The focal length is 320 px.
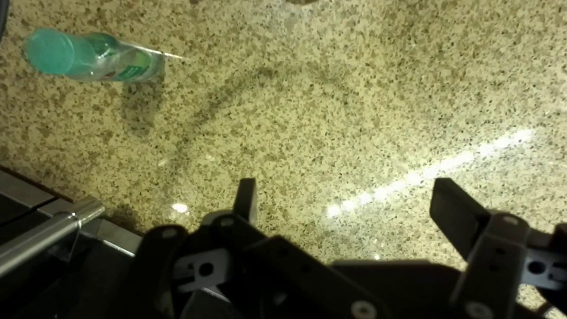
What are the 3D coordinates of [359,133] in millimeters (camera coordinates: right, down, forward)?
(65, -24, 288)

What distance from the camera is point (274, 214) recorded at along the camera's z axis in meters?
0.306

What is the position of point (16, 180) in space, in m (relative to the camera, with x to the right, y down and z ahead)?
(-0.230, 0.017, 0.278)

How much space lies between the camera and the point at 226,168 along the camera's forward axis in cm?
29.8

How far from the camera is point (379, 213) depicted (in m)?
0.303

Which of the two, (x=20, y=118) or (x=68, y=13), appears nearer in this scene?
(x=68, y=13)

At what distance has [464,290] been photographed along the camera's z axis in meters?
0.076

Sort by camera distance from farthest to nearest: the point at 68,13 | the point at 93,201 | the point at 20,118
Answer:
the point at 20,118 > the point at 68,13 > the point at 93,201

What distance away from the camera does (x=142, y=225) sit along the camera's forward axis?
313 millimetres

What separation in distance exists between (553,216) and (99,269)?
391 millimetres

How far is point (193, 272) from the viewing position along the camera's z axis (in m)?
0.112

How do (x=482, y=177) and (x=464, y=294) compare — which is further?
(x=482, y=177)

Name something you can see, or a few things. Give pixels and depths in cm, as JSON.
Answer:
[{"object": "green-capped bottle", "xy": [98, 55], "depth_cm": 19.2}, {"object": "speckled worktop", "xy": [310, 124], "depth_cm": 28.7}]

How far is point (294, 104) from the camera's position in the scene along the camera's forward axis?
11.19 inches

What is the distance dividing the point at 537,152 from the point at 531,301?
0.149 meters

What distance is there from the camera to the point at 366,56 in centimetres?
27.4

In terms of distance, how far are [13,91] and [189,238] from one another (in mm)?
289

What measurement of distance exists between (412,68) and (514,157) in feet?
0.403
